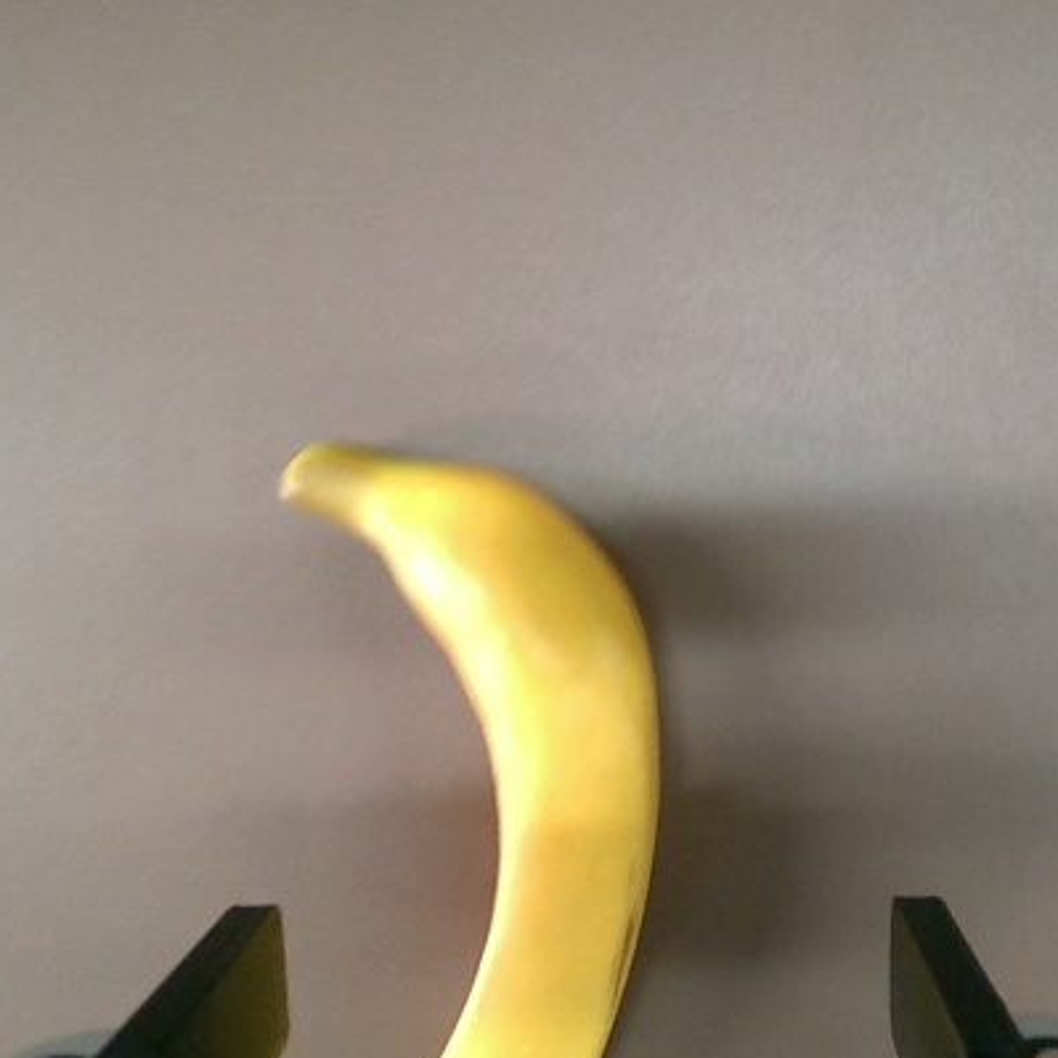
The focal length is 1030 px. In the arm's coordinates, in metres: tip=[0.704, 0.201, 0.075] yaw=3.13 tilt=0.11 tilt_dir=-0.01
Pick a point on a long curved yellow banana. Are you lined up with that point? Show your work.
Long curved yellow banana: at (499, 571)
Spot straight below the gripper: (635, 813)
Error right in the picture ≈ -0.029 m
Error up in the picture ≈ 0.050 m
Picture right, in the arm's axes = (cos(yaw), sin(yaw)) = (cos(3.13), sin(3.13)) = (-1.000, 0.012)
Picture up, in the arm's axes = (-sin(yaw), cos(yaw)) = (-0.012, -1.000)
Move = error right × picture right + error up × picture up = -0.029 × (-1.000, 0.012) + 0.050 × (-0.012, -1.000) = (0.028, -0.050) m
New position = tip + move = (0.704, 0.201) + (0.028, -0.050) = (0.732, 0.151) m
Length of the move = √(0.028² + (-0.050)²) = 0.057 m
Lined up (within 0.02 m)? 0.057 ≥ 0.02, so no
